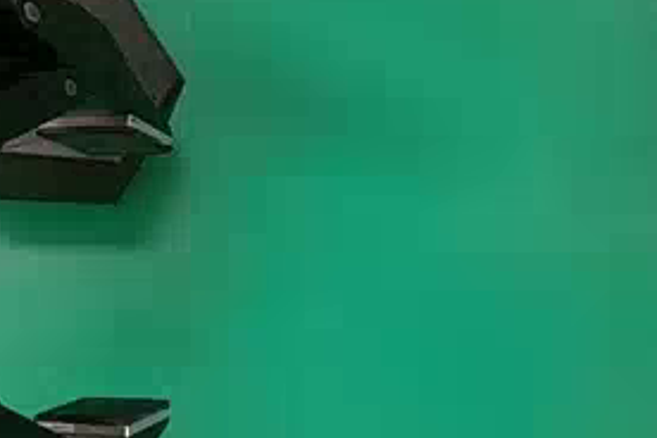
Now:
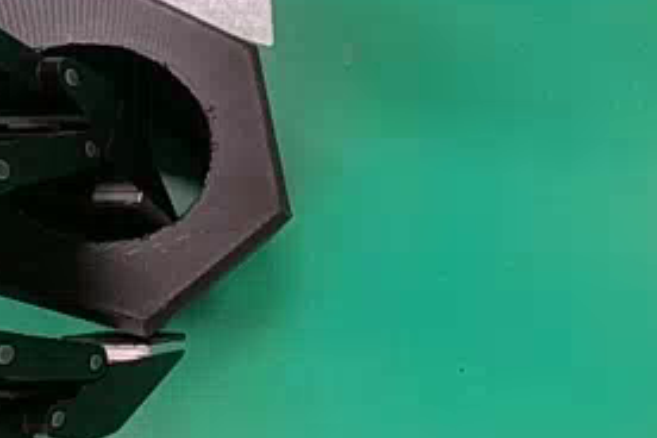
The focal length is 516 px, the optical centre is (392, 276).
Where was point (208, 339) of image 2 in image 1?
[90, 229]
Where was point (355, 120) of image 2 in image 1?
[195, 68]
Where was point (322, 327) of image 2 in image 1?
[186, 220]
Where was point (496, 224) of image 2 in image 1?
[320, 145]
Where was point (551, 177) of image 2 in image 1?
[360, 111]
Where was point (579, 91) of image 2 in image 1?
[376, 49]
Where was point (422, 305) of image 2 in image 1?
[267, 205]
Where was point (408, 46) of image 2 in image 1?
[232, 15]
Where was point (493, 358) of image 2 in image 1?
[331, 244]
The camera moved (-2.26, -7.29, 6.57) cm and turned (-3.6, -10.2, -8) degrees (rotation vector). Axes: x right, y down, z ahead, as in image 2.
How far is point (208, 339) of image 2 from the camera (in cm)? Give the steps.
Same point in image 1: (90, 229)
Lens distortion: small
Corrected for the turn = (90, 229) rotated by (3.6, 10.2, 8) degrees = (211, 169)
Parallax in y = 169 − 339 = -170 px
Pixels from centre = 169 − 276 = -107 px
Depth = (focal length × move down − pixels from centre × move ahead) / parallax = (516 × (-7.29) − (-107) × 6.57) / (-170) = (-3761.64 − (-702.99)) / (-170) = -3058.65 / (-170) = 18.0 cm
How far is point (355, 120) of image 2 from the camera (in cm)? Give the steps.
Same point in image 1: (195, 68)
Lens distortion: small
Corrected for the turn = (195, 68) rotated by (3.6, 10.2, 8) degrees = (322, 21)
Parallax in y = 21 − 120 = -99 px
Pixels from centre = 21 − 276 = -255 px
Depth = (focal length × move down − pixels from centre × move ahead) / parallax = (516 × (-7.29) − (-255) × 6.57) / (-99) = (-3761.64 − (-1675.35)) / (-99) = -2086.29 / (-99) = 21.1 cm
